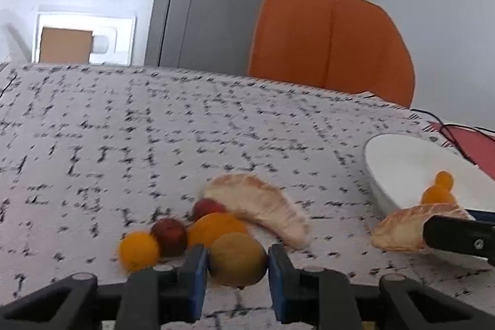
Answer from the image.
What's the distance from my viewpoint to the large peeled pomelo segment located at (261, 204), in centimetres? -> 27.8 centimetres.
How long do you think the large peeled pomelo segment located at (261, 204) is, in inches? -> 3.3 inches.
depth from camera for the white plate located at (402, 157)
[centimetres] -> 38.8 centimetres.
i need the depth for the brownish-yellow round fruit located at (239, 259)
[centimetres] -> 13.9 centimetres.
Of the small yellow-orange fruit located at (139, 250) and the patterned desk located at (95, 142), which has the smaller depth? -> The small yellow-orange fruit.
